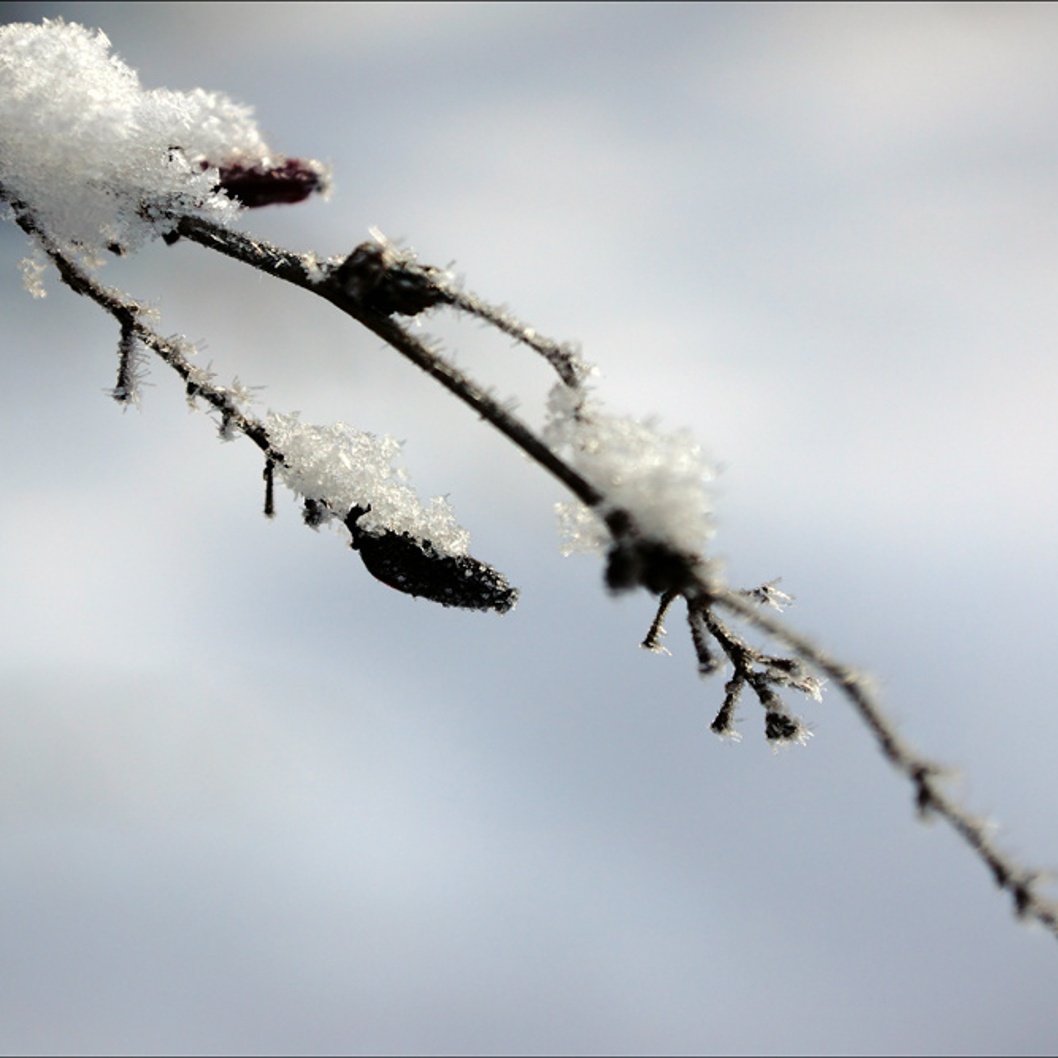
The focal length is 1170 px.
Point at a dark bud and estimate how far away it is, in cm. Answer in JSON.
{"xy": [429, 570], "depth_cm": 8.3}
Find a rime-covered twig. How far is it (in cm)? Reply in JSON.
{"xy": [954, 812], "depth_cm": 6.6}
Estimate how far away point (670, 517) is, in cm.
6.7
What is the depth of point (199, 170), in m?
0.079
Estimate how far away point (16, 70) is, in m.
0.080
